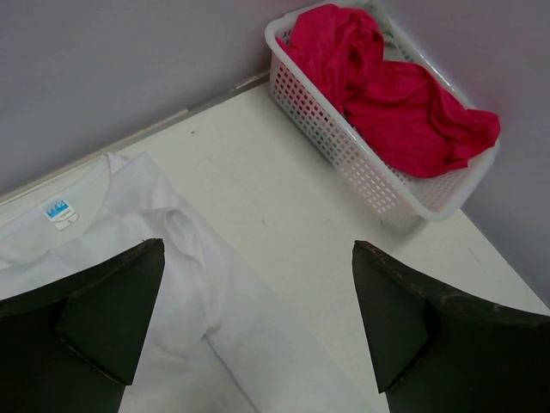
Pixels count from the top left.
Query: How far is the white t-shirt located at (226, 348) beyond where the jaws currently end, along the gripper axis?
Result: The white t-shirt is 0.033 meters ahead.
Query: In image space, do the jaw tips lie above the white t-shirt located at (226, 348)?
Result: Yes.
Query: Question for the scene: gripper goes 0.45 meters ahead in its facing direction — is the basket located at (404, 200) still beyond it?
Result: No.
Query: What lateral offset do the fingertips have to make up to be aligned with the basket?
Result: That's 0.171 meters right.
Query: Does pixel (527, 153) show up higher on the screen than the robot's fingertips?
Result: Yes.
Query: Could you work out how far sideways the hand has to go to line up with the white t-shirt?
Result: Probably 0.041 meters left.
